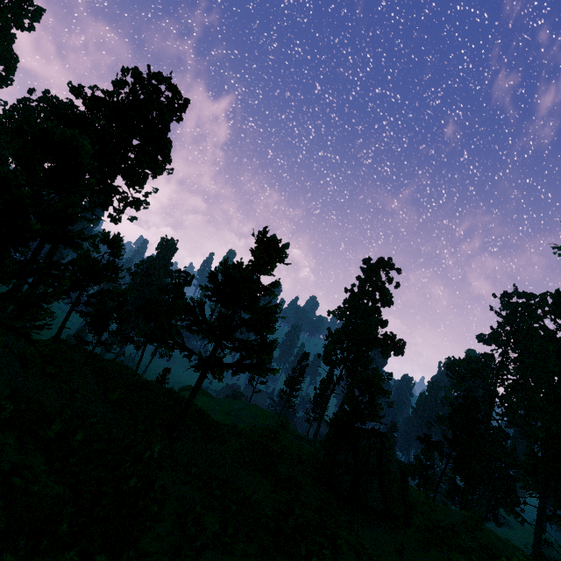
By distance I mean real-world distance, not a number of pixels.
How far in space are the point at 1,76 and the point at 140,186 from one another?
2629 inches

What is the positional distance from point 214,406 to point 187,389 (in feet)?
31.1

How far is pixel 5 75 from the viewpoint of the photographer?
58.3m

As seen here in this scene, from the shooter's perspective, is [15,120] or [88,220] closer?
[88,220]

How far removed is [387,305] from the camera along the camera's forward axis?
54.5m

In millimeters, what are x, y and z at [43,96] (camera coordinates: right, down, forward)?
(-52858, -40938, 62531)

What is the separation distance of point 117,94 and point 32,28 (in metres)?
67.6

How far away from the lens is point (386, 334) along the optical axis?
5316 cm

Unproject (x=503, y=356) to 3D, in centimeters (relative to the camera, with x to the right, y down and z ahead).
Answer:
(5279, 1794, 6638)

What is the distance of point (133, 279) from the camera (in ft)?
259

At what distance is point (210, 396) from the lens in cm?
7294

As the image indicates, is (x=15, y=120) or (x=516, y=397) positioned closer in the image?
(x=15, y=120)

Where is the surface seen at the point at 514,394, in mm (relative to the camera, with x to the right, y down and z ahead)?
(54597, 26635, 65312)

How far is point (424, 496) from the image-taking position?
55.4ft

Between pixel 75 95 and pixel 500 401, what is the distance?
3486 inches

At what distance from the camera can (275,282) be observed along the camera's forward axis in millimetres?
14008

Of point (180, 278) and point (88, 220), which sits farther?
point (180, 278)

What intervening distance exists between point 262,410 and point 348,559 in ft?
198

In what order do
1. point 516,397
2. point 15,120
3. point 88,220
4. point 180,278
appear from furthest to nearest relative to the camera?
1. point 516,397
2. point 15,120
3. point 180,278
4. point 88,220

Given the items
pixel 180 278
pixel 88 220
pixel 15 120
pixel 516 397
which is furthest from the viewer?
pixel 516 397

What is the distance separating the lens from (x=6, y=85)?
5700 cm

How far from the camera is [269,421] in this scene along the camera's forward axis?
62.5 metres

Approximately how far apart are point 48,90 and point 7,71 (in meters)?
6.71
